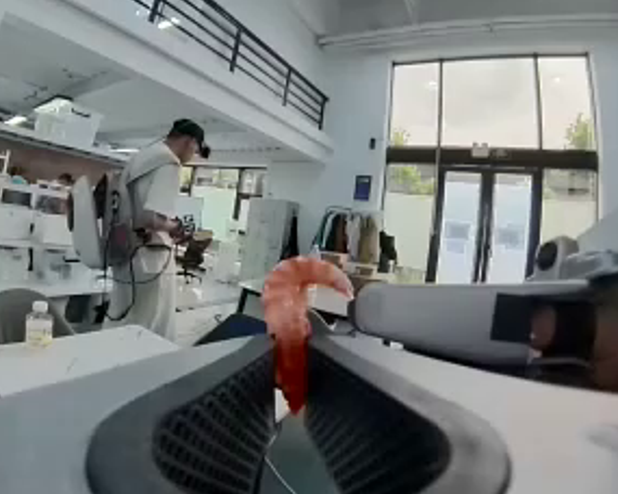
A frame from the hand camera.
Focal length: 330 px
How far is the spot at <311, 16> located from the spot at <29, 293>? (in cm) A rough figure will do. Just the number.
584
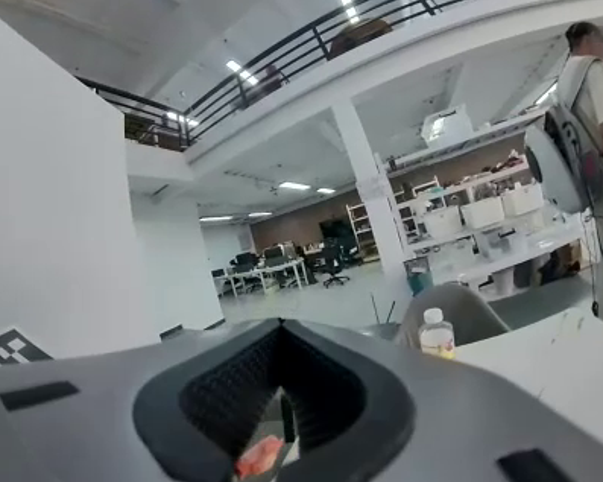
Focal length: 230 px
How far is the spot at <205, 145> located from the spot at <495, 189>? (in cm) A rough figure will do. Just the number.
536
